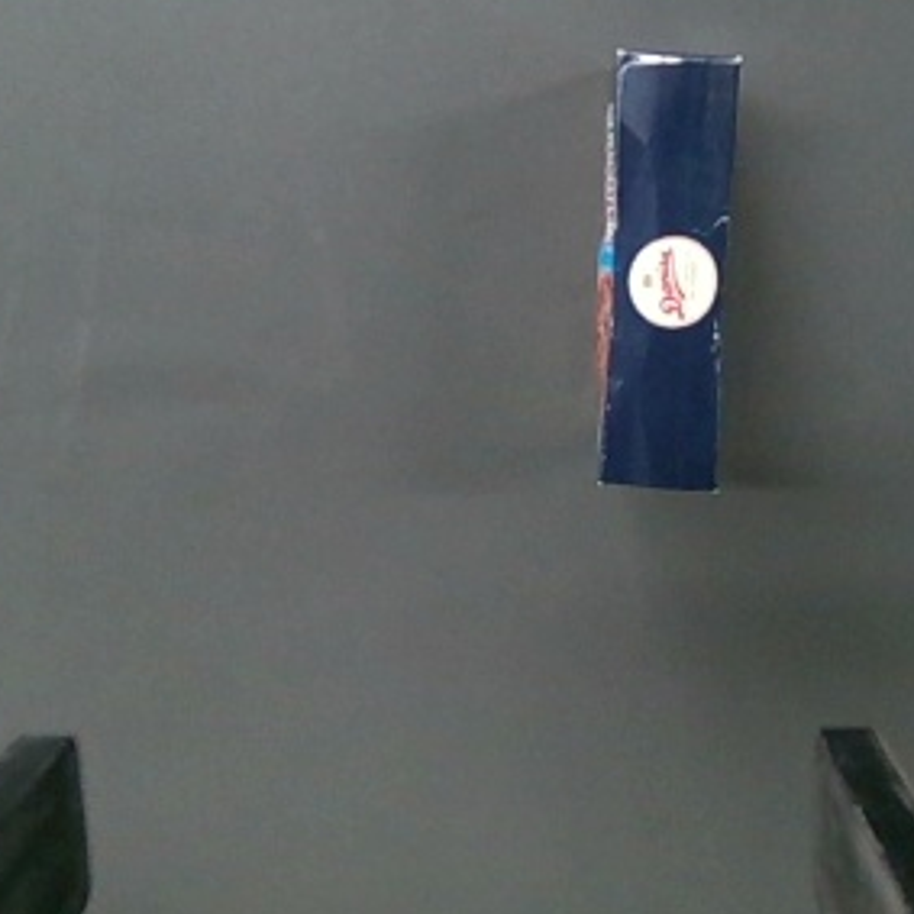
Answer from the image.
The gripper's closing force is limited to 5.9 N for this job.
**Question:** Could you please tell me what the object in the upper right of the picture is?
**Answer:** It is a narrow dark blue cardboard box.

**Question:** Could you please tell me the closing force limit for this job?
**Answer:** 5.9 N

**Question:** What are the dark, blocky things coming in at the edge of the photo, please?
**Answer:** They appear to be the fingers of the gripper.

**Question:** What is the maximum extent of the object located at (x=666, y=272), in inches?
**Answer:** 6.0

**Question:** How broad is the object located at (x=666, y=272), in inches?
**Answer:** 1.7

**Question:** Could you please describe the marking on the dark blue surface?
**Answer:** A white circle with red script lettering

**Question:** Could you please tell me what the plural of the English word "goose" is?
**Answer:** Geese

